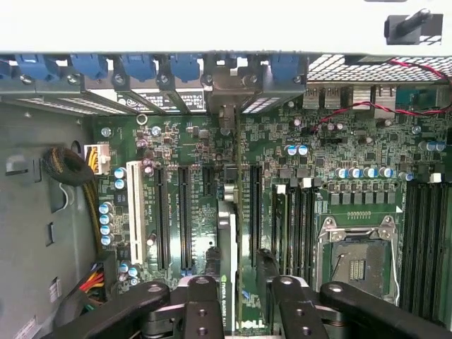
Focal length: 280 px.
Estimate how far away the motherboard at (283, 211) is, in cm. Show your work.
Physical span ≈ 30.8 cm
Endpoints: (102, 236), (446, 189)
Apparent span = √((446 - 102)² + (236 - 189)²) = 347 px
Depth = focal length × physical span / apparent span = 280 × 30.8 / 347 = 24.9 cm
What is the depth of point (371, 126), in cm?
24.3
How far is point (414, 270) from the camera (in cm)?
25.8
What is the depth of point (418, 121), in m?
0.24
